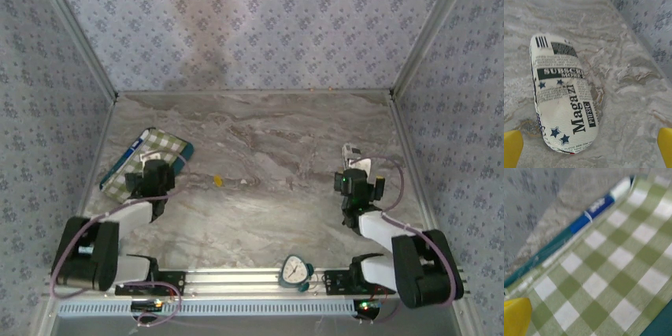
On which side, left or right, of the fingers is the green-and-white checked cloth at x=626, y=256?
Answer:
right
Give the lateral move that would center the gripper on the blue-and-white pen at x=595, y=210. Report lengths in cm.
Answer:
1.8 cm left
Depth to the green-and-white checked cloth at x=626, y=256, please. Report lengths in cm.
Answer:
19.6 cm
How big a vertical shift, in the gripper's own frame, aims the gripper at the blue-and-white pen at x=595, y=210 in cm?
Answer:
2.2 cm up
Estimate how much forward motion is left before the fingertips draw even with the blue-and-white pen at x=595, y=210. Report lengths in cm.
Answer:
17.6 cm
